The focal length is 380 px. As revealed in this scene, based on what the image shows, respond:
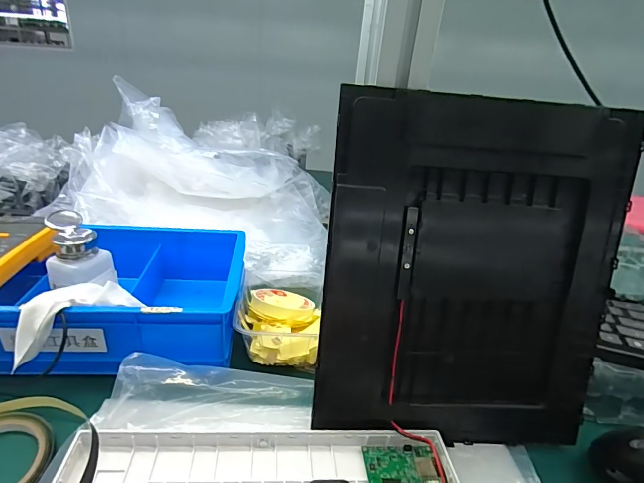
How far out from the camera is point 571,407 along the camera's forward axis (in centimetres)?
36.5

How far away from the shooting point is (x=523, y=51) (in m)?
0.62

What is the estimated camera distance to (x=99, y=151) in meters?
0.68

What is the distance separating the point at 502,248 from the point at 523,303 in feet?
0.17

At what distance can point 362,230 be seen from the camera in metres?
0.30

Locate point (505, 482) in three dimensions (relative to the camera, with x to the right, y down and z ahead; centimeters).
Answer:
(15.1, 20.0, 33.0)

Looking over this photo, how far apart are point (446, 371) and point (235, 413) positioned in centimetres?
19.5

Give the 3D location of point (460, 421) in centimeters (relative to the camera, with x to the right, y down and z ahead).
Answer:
(12.4, 16.2, 35.5)

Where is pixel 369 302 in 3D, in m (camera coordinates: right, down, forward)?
(0.037, 0.049, 0.311)

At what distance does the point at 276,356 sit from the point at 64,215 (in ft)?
0.92

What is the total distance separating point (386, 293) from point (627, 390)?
35.0 cm

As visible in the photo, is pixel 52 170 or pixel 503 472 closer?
pixel 503 472

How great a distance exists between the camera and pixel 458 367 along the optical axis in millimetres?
345

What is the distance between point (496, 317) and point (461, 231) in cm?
8.5

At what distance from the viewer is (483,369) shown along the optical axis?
0.35m

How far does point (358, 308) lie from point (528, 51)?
54.0 centimetres

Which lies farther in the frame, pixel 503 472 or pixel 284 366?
pixel 284 366

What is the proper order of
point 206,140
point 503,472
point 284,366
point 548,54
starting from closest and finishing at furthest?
point 503,472
point 284,366
point 548,54
point 206,140

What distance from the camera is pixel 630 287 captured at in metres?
0.68

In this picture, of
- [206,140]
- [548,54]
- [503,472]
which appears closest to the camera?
[503,472]

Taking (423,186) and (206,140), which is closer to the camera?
(423,186)

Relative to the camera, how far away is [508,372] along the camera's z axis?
1.158 feet

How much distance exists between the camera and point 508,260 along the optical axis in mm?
328
